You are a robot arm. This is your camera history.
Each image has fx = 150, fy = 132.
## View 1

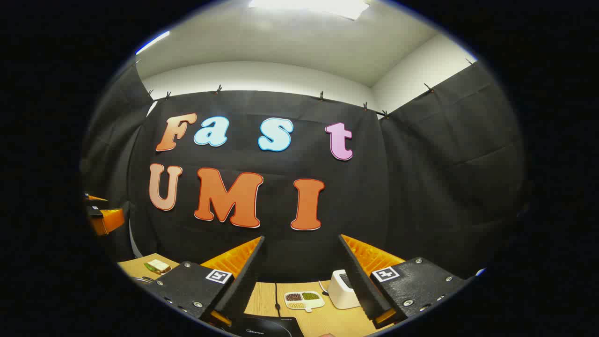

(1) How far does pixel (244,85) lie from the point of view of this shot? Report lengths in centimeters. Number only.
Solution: 119.1
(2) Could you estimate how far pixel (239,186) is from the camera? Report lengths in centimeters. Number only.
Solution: 62.5
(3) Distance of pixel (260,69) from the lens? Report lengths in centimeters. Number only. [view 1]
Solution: 128.5
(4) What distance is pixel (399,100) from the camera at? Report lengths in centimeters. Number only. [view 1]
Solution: 102.7
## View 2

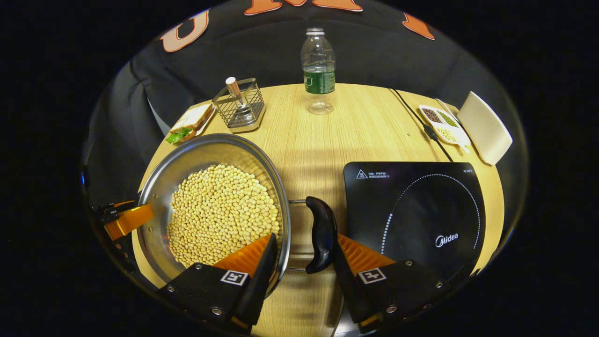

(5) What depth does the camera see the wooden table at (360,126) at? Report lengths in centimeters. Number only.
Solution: 27.9
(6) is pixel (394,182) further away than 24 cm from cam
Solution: No
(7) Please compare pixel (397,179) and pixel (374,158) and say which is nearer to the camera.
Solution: pixel (397,179)
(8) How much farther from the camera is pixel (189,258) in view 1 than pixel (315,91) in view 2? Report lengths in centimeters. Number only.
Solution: 24.3
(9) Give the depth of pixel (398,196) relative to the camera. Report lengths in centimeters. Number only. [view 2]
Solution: 14.1
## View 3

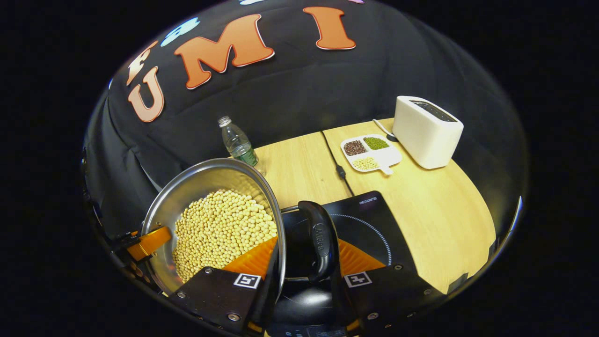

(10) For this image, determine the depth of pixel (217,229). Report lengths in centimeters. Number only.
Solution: 17.4
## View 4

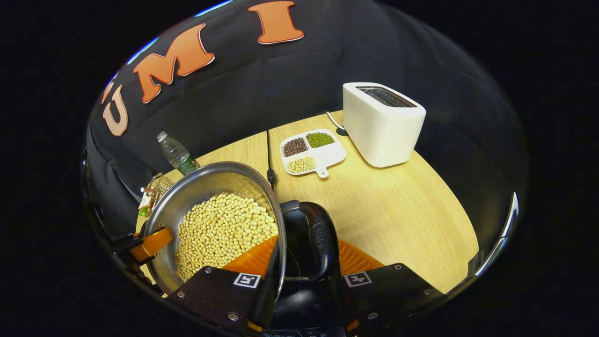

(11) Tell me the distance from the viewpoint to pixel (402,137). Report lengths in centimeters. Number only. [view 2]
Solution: 25.4
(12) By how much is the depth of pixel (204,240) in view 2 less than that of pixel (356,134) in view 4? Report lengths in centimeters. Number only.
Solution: 13.5
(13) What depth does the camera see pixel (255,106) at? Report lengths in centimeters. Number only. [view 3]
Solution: 42.3
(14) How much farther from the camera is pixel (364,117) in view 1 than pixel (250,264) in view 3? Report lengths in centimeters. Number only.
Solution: 77.4
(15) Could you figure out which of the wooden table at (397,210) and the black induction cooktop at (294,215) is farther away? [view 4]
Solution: wooden table
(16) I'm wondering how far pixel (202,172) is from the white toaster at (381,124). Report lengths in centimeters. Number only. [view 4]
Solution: 28.2
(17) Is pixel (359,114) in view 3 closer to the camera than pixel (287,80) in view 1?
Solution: Yes
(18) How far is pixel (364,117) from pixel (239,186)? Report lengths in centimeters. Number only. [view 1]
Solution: 86.7
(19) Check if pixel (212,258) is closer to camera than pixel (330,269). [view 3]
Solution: No
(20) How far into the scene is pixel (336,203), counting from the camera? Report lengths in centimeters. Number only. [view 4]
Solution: 24.0
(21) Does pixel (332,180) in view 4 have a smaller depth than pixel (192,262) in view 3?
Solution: No
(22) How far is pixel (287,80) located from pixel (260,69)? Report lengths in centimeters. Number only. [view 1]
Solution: 38.2
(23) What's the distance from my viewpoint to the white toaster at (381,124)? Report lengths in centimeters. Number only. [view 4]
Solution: 19.2
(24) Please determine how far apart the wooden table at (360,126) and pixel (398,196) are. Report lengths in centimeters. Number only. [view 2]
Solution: 19.5
